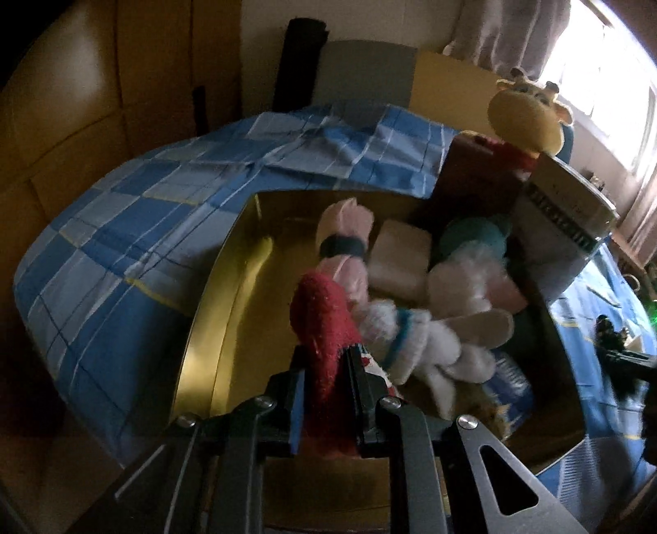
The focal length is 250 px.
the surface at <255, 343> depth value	193 mm.
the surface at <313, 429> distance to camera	87 mm.
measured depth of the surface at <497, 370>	150 mm.
